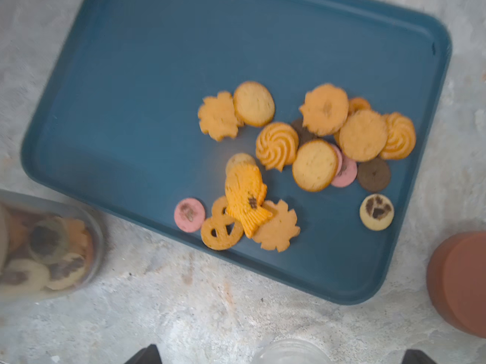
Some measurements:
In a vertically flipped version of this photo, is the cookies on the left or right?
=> right
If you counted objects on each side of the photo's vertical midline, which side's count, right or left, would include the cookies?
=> right
